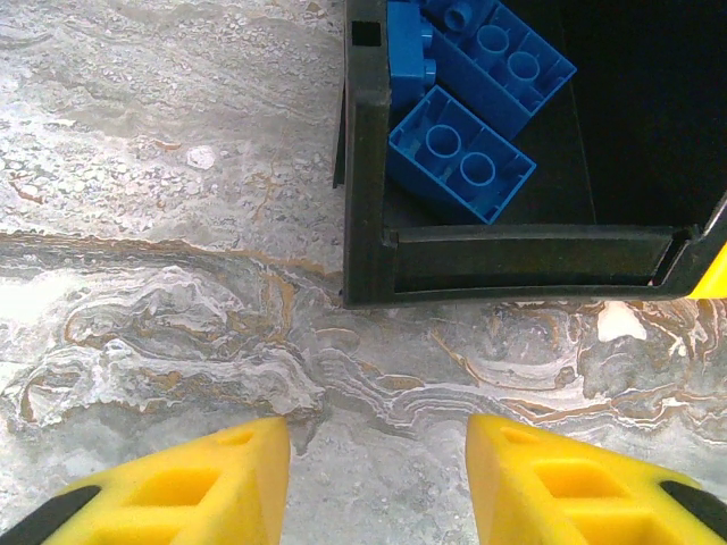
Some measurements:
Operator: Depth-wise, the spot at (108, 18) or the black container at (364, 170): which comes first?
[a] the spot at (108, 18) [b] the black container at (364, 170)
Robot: b
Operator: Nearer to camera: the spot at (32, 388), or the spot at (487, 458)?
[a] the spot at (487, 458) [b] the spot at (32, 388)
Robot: a
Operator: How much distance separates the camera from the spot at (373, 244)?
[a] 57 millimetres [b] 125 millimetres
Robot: b
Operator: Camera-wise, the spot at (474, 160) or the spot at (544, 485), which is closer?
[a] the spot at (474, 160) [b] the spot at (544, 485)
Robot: b
